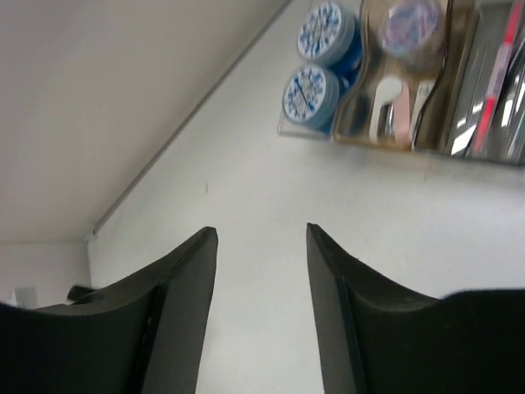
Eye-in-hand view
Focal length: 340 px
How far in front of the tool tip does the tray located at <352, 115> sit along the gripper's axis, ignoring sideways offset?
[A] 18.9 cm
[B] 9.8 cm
[A] 18.9 cm

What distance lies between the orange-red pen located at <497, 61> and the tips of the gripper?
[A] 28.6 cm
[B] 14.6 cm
[A] 28.6 cm

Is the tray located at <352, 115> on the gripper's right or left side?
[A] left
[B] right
[B] right

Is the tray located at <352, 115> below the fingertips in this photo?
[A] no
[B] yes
[A] no

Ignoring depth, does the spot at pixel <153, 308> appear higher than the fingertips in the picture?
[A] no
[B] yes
[A] no

